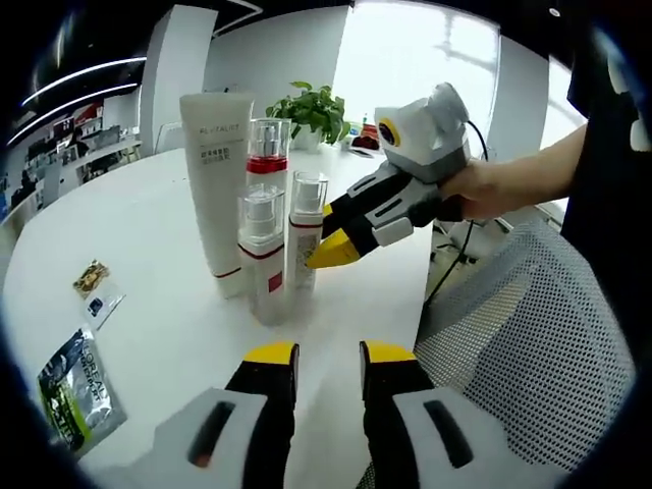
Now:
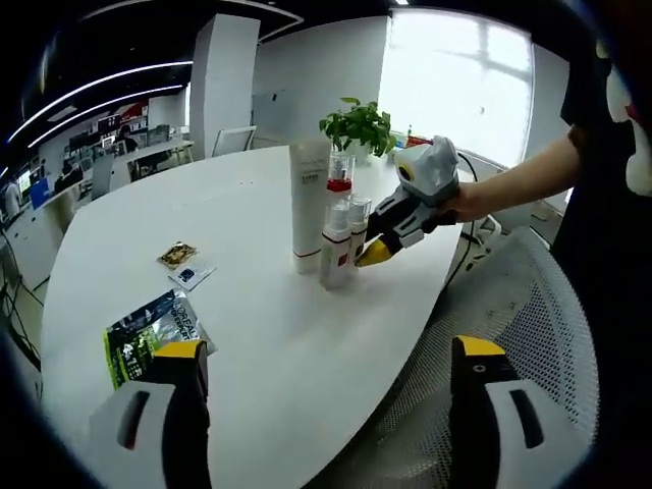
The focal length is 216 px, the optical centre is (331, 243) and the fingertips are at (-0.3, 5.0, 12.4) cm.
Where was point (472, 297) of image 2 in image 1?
[467, 311]
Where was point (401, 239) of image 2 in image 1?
[375, 232]
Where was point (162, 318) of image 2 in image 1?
[74, 368]
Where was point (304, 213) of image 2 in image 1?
[208, 211]
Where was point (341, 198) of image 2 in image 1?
[262, 182]
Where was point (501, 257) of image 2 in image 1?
[505, 258]
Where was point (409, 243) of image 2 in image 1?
[388, 241]
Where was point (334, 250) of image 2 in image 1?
[258, 269]
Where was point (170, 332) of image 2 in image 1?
[82, 388]
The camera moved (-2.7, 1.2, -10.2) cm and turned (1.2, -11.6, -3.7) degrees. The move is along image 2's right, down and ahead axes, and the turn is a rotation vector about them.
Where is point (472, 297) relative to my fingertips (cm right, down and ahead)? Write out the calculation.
Same point in image 1: (467, 311)
Lens distortion: large, but it mostly cancels out here
Without the rotation = (467, 311) rotated by (-1.2, 11.6, 3.7) degrees = (533, 340)
Disparity in x = 533 - 472 = 61 px
Pixels from centre = 533 - 331 = 202 px
Depth = (focal length * move right - pixels from centre * move ahead) / disparity = (216 * (-2.7) - 202 * (-10.2)) / 61 = (-583.2 - (-2060.4)) / 61 = 1477.2 / 61 = 24.2 cm
Right of the camera ~ 19.2 cm
Down from the camera ~ 7.4 cm
Offset = (right, down, depth) - fingertips = (19.2, 7.4, 24.2) - (-0.3, 5.0, 12.4) = (19.5, 2.4, 11.8) cm
Between the fingers? no
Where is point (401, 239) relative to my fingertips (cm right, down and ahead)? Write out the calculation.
Same point in image 1: (375, 232)
Lens distortion: too large to triangulate
Depth ~ 26.5 cm
Right of the camera ~ 9.0 cm
Down from the camera ~ -0.5 cm
Offset = (right, down, depth) - fingertips = (9.0, -0.5, 26.5) - (-0.3, 5.0, 12.4) = (9.3, -5.5, 14.1) cm
Between the fingers? no
